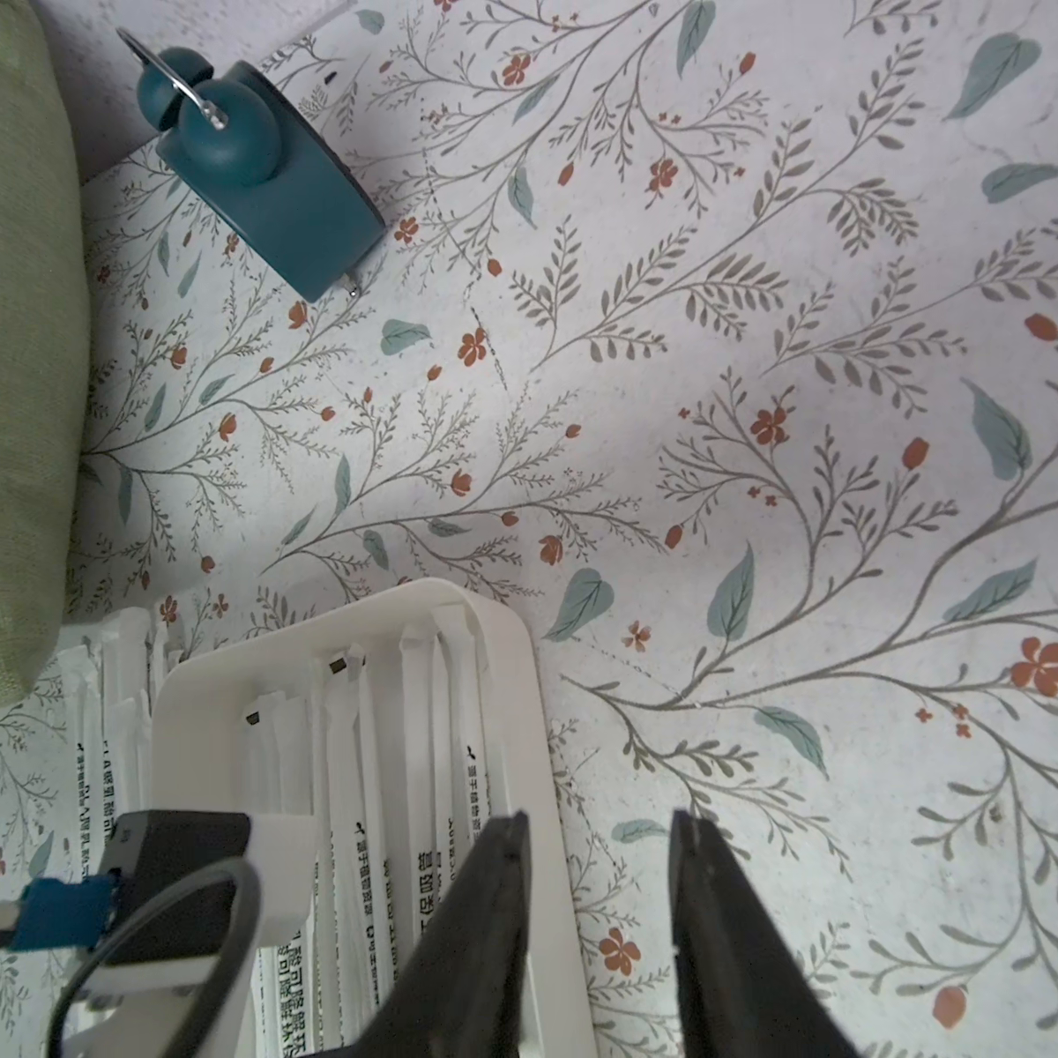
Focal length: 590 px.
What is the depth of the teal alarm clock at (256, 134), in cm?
24.7
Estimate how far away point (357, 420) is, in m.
0.30
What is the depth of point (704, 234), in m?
0.24
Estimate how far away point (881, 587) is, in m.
0.19
